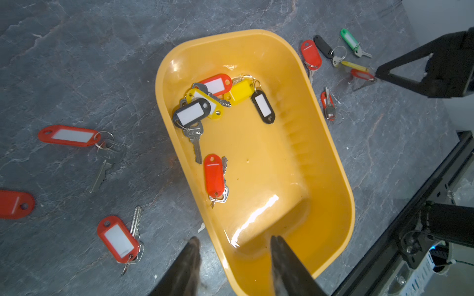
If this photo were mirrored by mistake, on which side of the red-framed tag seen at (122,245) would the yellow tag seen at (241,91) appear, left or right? left
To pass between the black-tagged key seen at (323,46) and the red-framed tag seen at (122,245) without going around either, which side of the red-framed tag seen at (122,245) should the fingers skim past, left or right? right
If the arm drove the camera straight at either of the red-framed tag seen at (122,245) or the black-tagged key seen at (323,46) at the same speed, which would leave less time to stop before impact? the red-framed tag
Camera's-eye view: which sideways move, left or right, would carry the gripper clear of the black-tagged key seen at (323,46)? left
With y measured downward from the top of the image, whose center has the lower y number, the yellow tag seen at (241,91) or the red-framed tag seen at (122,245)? the yellow tag
